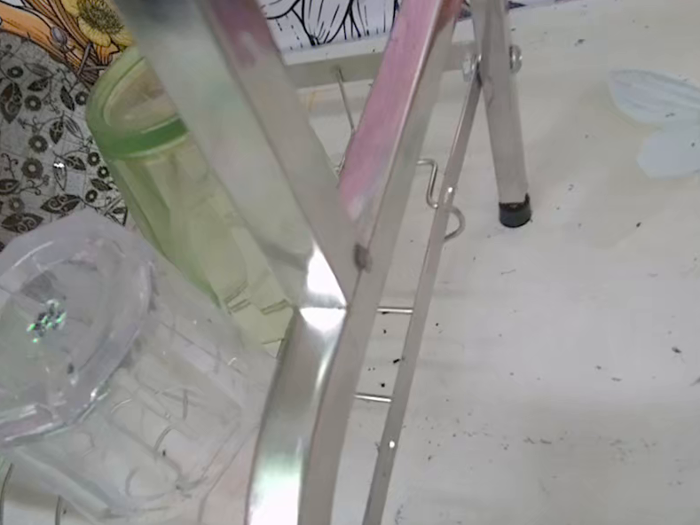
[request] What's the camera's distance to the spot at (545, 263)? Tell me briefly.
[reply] The spot at (545, 263) is at a depth of 29.4 centimetres.
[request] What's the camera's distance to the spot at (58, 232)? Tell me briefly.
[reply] The spot at (58, 232) is at a depth of 17.4 centimetres.
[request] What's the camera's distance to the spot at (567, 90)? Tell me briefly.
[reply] The spot at (567, 90) is at a depth of 36.5 centimetres.
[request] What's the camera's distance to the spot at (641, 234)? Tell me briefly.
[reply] The spot at (641, 234) is at a depth of 28.9 centimetres.
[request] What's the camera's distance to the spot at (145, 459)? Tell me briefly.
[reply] The spot at (145, 459) is at a depth of 15.8 centimetres.
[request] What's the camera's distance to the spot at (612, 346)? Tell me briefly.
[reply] The spot at (612, 346) is at a depth of 25.7 centimetres.
